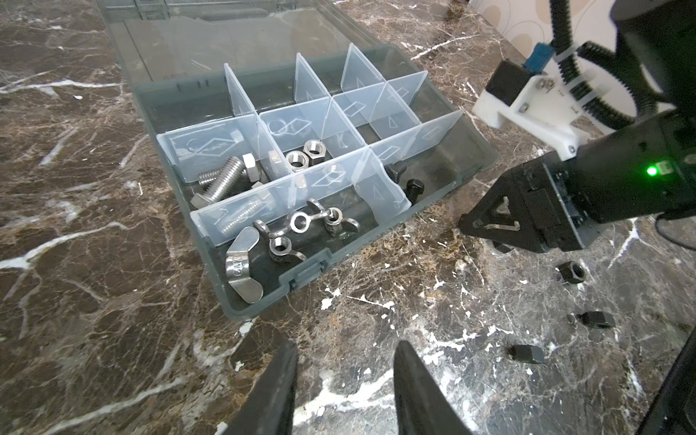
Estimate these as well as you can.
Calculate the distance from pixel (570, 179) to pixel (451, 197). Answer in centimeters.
~12.1 cm

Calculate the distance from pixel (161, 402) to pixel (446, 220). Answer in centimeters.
~28.1 cm

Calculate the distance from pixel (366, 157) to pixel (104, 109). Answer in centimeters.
~25.6 cm

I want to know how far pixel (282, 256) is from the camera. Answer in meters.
~0.197 m

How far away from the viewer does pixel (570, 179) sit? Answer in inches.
~7.0 in

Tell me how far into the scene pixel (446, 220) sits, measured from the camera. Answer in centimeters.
~27.5 cm

